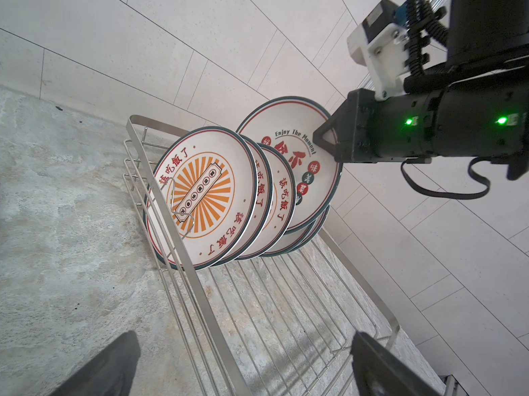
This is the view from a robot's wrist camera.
Which way in the image, up or down, should the robot move the plate at <280, 125> to put it at the rack at <269, 317>? Answer: down
Relative to the gripper, is the rack at <269, 317> positioned on the left or the right in this image? Answer: right
Which direction should the gripper move sideways to line up with the plate at <280, 125>? Answer: right
Does moving the gripper forward 9 centimeters result in the fingertips stopping short of the rack at <269, 317>? Answer: yes
